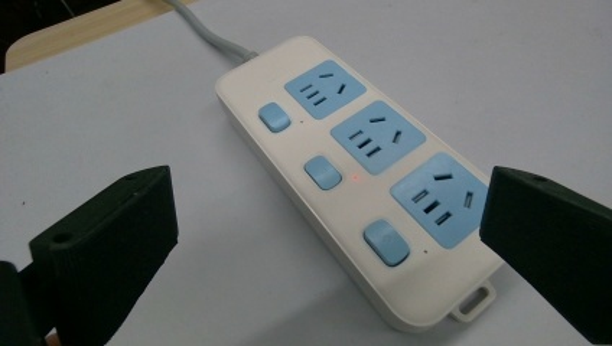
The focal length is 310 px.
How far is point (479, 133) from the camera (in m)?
0.18
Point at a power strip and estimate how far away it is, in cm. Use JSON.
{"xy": [387, 192], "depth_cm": 13.4}
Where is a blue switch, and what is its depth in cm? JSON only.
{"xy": [273, 116], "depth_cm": 16.1}
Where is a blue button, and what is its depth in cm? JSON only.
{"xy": [383, 238], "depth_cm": 12.3}
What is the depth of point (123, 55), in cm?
25.1
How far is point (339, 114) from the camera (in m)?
0.16
